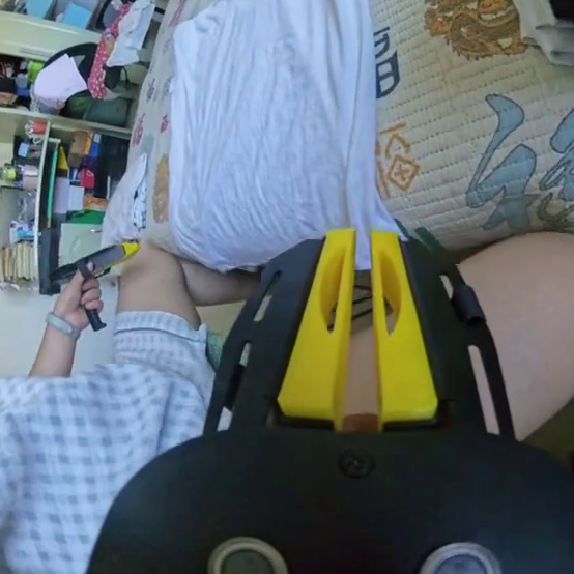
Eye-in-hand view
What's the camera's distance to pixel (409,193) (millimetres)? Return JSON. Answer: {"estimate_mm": 239}
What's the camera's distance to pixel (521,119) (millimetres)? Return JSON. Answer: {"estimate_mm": 145}
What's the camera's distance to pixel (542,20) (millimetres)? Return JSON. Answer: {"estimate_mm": 83}
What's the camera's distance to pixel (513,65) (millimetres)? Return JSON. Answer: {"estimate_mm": 136}
